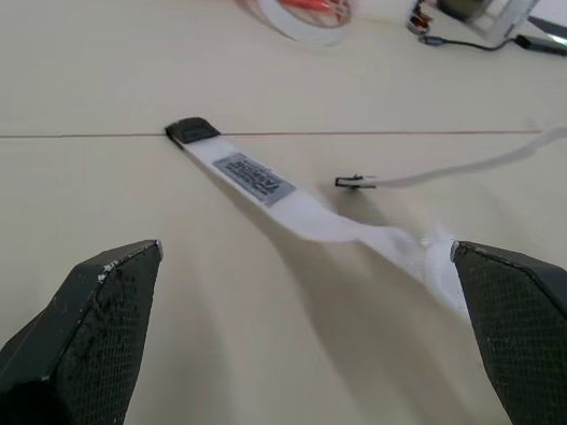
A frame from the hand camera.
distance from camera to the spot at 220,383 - 129 mm
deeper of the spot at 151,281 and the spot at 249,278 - the spot at 249,278
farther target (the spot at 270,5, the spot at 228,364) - the spot at 270,5
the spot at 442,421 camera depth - 152 mm
